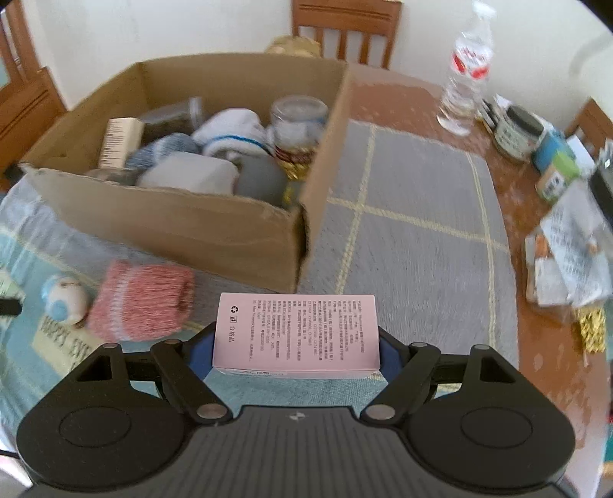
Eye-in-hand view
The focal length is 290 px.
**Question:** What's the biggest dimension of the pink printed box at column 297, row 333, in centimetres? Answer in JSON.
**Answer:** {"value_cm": 6.8}

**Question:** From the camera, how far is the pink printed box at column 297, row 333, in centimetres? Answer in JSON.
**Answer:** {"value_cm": 11.3}

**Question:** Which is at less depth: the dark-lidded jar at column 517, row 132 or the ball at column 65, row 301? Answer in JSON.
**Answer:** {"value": "ball"}

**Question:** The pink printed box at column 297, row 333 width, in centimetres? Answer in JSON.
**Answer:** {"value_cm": 3.5}

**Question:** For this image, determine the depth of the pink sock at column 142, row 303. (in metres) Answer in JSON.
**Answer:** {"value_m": 0.177}

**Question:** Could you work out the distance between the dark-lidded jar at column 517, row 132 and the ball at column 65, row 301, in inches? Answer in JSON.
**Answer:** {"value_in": 22.7}

